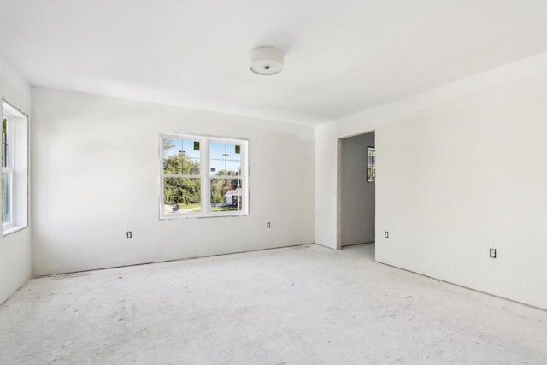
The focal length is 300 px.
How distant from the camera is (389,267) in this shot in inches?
166

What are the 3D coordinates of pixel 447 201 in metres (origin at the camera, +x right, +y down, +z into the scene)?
(2.06, 0.22, 3.56)

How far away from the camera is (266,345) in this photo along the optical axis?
7.03 ft

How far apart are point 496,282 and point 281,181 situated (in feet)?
11.2

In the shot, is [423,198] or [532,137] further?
[423,198]

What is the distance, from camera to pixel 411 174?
402 centimetres

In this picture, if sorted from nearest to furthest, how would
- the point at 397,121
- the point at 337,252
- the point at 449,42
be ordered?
the point at 449,42
the point at 397,121
the point at 337,252

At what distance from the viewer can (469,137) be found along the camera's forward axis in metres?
3.35

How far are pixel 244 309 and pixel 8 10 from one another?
293 centimetres

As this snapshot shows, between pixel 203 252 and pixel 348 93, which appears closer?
pixel 348 93

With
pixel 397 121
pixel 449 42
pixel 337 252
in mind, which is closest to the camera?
pixel 449 42

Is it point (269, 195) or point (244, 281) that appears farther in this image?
point (269, 195)

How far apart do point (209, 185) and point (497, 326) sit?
13.2 feet

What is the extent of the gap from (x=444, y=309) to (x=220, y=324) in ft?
6.71

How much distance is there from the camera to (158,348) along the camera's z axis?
2102 mm

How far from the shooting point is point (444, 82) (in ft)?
11.5

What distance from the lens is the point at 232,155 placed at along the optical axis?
5.24 m

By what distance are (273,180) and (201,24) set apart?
11.2 ft

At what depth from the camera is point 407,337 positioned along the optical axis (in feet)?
7.39

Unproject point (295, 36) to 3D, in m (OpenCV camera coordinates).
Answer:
(0.18, -1.19, 2.45)

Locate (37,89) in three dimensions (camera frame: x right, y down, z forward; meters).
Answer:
(-2.90, -1.14, 3.69)

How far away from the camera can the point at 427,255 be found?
378cm

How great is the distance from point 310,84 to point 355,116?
1.63 metres
